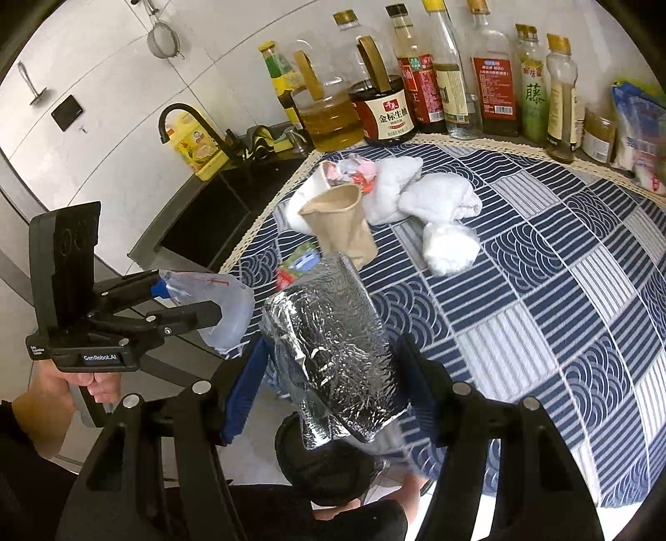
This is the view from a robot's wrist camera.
(1) I want to know how far the surface at [331, 399] is from the surface at [371, 228]. Give it in m. Roughly is fine. Reply in plain English.
Solution: approx 0.25 meters
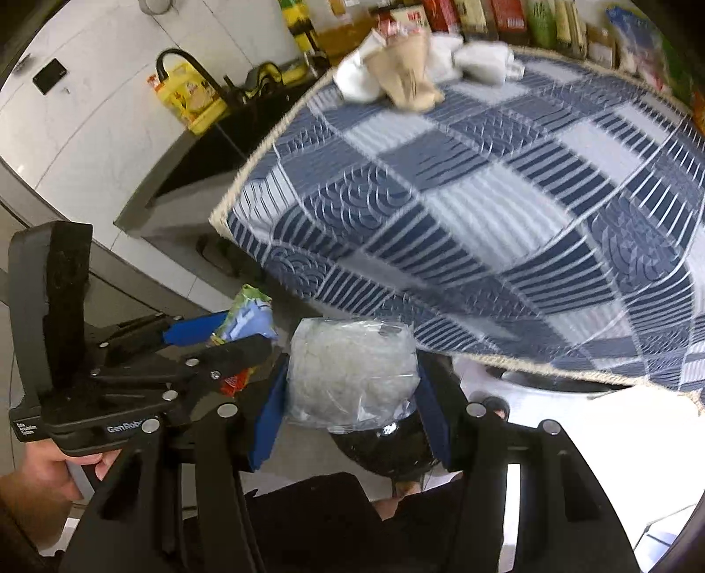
(2) I want to know how far the surface at [340, 413] is from the surface at [203, 392]. Give it in m. Roughly is fine. Reply in plain English.
Solution: approx 0.07 meters
